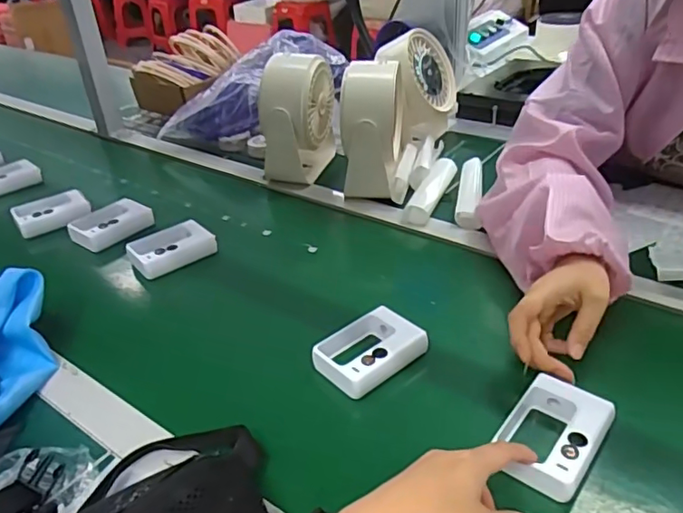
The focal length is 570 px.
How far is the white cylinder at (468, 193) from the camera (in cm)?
81.1
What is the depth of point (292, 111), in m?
0.845
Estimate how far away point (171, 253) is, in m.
0.721
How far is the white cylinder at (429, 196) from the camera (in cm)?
82.6
